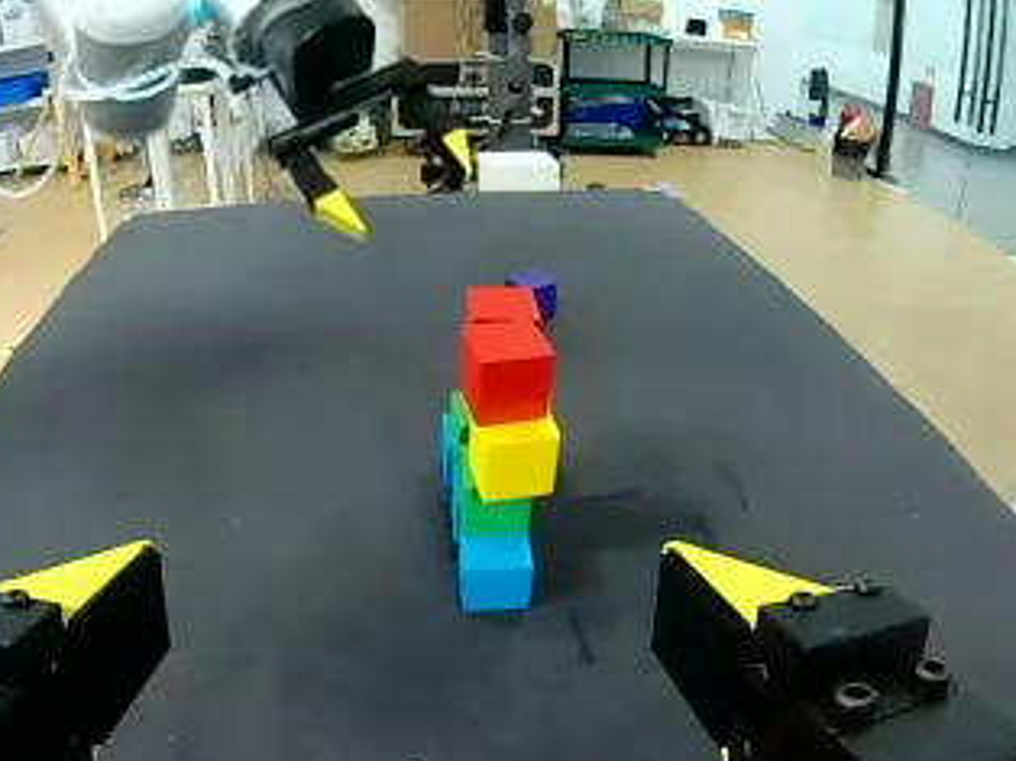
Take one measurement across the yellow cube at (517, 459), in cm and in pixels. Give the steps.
Real span ~ 3.6 cm
Endpoints: (469, 465), (559, 454)
Span in pixels = sqrt((559 - 469)**2 + (465 - 454)**2) = 91 px
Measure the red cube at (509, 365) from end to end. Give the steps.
Real span ~ 4.0 cm
Endpoints: (509, 322), (509, 422)
Span in pixels = 422 - 322 = 100 px
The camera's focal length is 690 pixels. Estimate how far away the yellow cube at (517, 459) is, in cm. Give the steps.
Distance from the camera = focal length * real span / span in pixels = 690 * 3.6 / 91 = 27.3 cm
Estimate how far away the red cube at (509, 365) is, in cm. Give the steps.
Distance from the camera = focal length * real span / span in pixels = 690 * 4.0 / 100 = 27.6 cm
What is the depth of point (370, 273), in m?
0.611
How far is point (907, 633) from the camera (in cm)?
5.8
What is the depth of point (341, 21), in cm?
44.0
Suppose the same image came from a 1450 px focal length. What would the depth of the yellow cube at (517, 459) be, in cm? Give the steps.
Distance from the camera = focal length * real span / span in pixels = 1450 * 3.6 / 91 = 57.4 cm
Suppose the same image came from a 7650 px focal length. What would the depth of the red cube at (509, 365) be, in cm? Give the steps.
Distance from the camera = focal length * real span / span in pixels = 7650 * 4.0 / 100 = 306.0 cm
